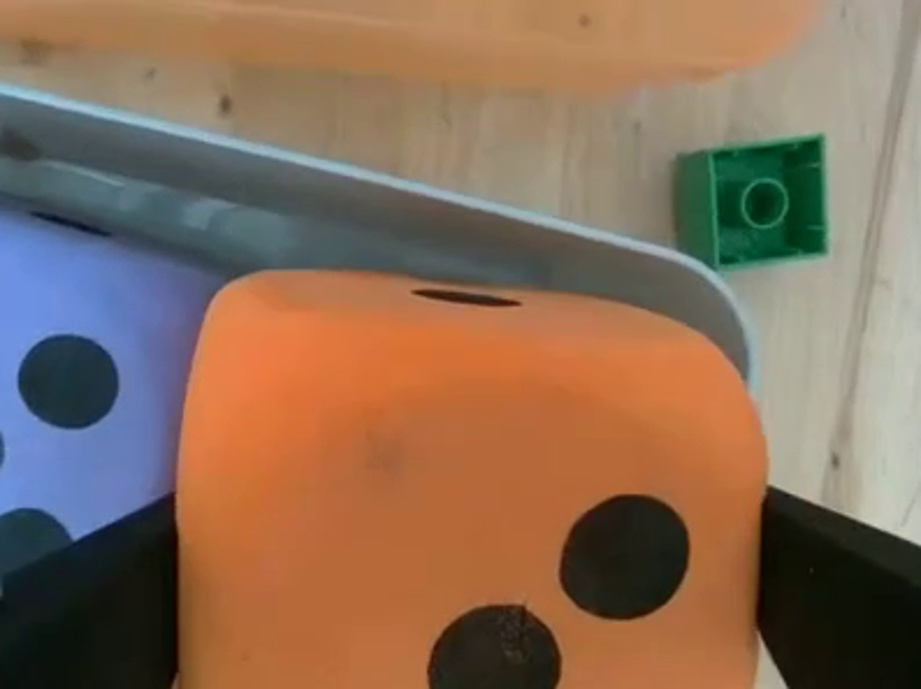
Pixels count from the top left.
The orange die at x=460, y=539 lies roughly 2.1 cm from the fingertips.
